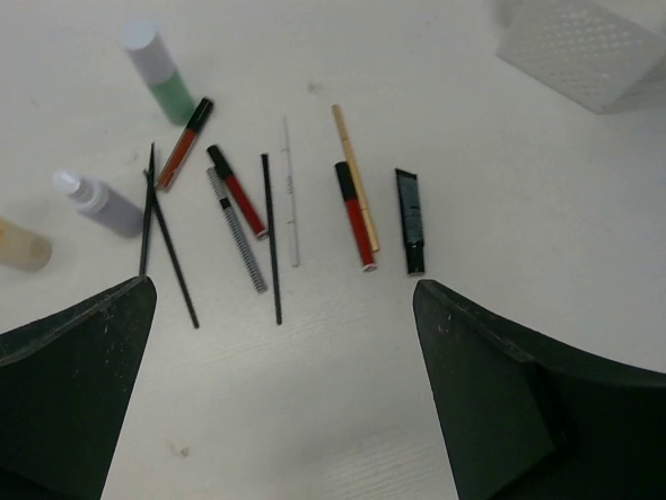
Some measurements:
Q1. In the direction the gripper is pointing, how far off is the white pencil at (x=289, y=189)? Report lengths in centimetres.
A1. 21.5 centimetres

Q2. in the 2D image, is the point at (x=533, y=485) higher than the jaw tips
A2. Nope

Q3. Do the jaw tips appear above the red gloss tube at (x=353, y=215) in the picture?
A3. Nope

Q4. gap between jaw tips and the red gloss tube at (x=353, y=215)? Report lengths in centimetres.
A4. 25.6 centimetres

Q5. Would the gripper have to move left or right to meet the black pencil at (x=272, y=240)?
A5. Left

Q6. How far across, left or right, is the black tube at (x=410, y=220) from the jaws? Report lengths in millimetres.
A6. 100 millimetres right

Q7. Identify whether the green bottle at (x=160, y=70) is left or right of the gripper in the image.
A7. Left

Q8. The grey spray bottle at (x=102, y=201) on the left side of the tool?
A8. Yep

